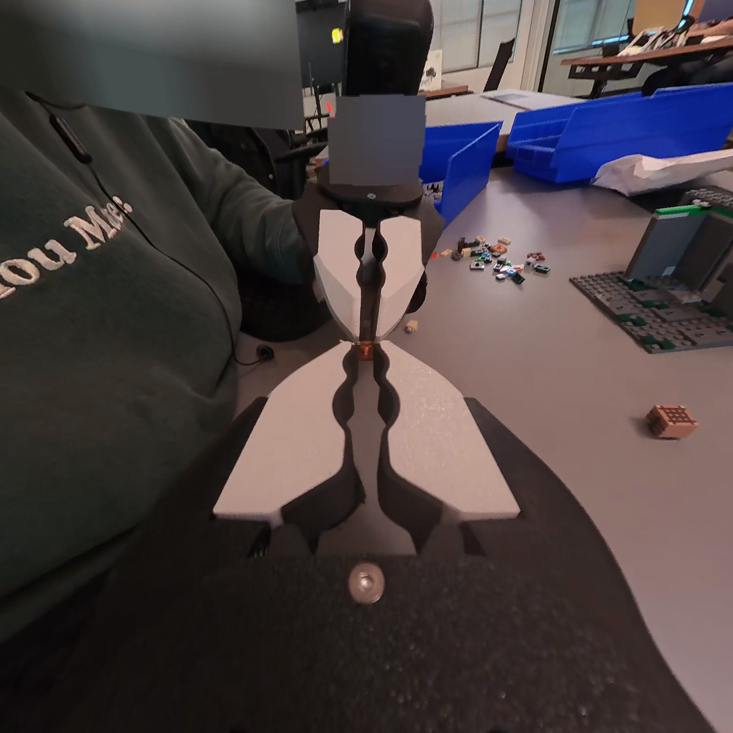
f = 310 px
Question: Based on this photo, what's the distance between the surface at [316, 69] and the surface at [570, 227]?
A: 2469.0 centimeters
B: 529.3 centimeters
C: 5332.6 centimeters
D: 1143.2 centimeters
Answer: B

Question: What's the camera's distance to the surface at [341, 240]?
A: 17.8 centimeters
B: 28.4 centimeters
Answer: A

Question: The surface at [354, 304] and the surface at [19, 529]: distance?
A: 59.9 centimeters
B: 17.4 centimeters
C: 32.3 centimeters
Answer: B

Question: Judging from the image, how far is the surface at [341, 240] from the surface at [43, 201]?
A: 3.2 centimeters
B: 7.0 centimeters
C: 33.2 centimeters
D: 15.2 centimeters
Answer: D

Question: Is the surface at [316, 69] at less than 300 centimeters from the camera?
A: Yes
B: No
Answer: B

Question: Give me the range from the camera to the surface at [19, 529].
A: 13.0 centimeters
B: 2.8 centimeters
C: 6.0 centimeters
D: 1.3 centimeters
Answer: A

